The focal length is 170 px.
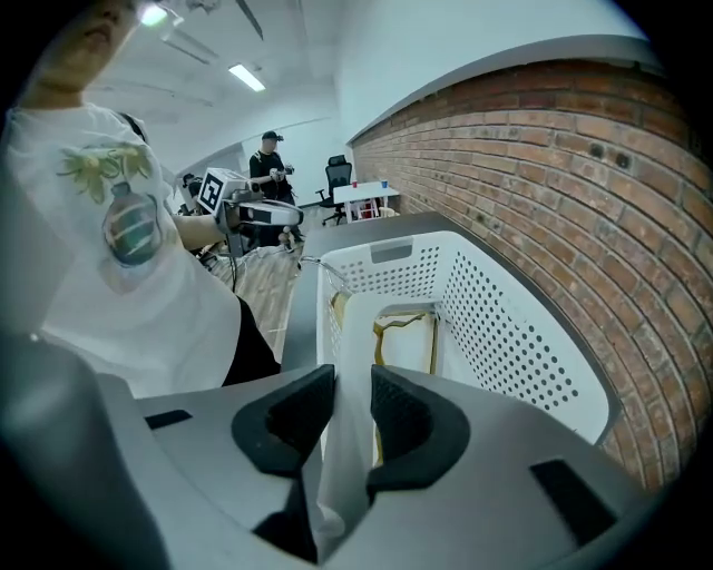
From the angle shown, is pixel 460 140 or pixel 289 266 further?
pixel 289 266

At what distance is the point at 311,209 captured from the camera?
392.9 centimetres

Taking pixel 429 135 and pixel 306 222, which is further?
pixel 306 222

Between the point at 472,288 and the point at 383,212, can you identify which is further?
the point at 383,212

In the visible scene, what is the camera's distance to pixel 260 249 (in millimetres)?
2723

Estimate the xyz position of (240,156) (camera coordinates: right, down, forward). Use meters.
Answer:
(-2.831, -3.147, 3.166)

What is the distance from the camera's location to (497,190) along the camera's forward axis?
0.479 metres

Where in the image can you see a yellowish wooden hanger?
(403,326)

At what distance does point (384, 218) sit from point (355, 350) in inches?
36.56

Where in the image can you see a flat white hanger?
(347, 324)

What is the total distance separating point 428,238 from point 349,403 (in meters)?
0.287

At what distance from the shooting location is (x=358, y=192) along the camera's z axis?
1612 millimetres

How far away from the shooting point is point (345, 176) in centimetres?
270.1

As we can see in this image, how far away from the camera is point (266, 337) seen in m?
1.306

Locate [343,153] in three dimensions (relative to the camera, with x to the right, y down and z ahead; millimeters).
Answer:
(-217, -2923, 3279)

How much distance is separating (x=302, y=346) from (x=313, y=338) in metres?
0.034

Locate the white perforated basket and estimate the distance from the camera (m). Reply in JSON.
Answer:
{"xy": [501, 335], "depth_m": 0.196}

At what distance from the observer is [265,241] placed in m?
0.304

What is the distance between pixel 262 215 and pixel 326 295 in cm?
16.4

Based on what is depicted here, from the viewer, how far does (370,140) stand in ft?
6.194
